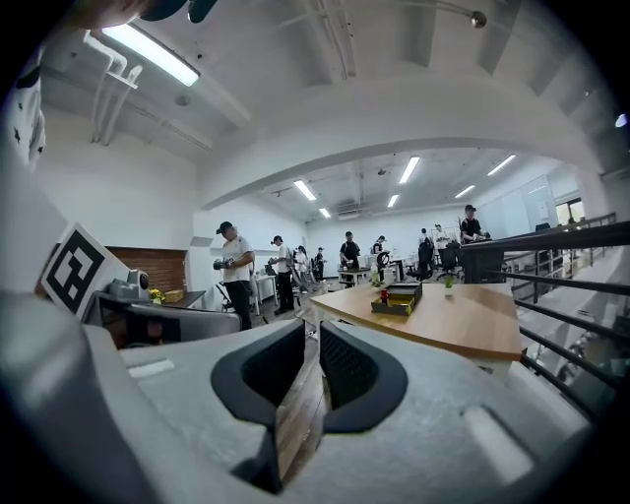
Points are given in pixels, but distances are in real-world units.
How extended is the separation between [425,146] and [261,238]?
410.9cm

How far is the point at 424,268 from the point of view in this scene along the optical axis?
2.972 m

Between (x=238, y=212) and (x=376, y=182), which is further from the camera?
(x=376, y=182)

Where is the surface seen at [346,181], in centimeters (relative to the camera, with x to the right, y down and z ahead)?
(105.4, -222.5, 452.5)

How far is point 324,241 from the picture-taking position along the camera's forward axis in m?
6.356

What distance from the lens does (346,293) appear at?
1.172 meters

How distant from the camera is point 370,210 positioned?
585.2 cm

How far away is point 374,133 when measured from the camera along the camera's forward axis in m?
1.305

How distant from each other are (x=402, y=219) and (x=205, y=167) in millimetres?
6552

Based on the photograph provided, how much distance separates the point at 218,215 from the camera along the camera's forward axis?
2.821 meters

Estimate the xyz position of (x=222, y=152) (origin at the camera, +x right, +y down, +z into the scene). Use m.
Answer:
(-1.542, -1.668, 2.030)

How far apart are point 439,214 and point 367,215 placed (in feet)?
10.230

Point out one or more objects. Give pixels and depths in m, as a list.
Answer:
- bottle (385,294): 0.723 m

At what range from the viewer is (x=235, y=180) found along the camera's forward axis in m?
1.894

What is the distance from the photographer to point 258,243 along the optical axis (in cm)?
401.2

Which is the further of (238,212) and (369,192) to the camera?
(369,192)

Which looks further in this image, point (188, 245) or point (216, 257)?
point (216, 257)

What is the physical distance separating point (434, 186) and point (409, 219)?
1.850 metres
